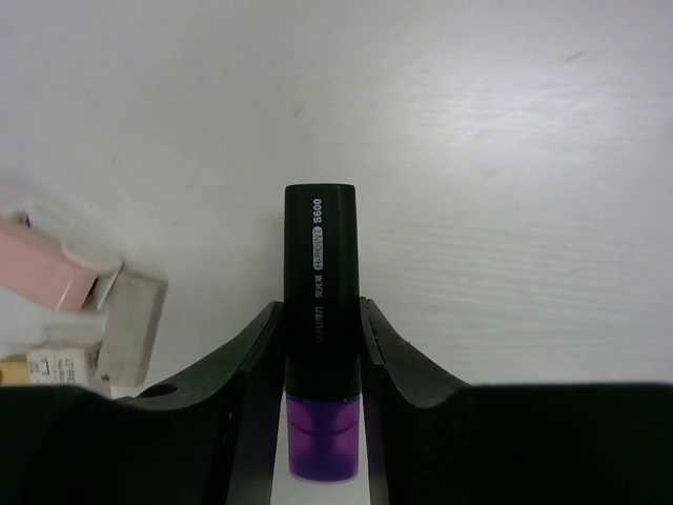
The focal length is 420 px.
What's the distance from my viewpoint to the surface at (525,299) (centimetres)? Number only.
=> 18.5
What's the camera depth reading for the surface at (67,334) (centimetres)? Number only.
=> 20.8
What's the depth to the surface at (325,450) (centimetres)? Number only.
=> 12.6
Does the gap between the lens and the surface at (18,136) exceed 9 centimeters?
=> yes
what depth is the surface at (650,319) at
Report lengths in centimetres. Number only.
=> 18.1
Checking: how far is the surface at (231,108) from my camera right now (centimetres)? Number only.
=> 18.9
